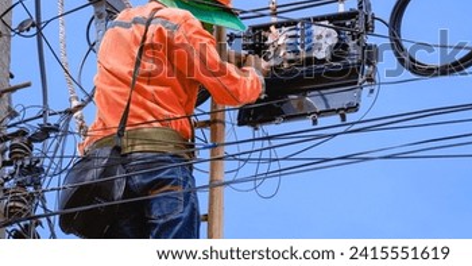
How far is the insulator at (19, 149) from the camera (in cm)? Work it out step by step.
Edge pixels: (18, 137), (18, 161)
Physical size ≈ 15.6 cm
Size in the image = 161 − 137 = 24 px
Focal length ≈ 1810 px
Depth = focal length × physical size ÷ size in the image = 1810 × 15.6 ÷ 24 = 1176.5 cm
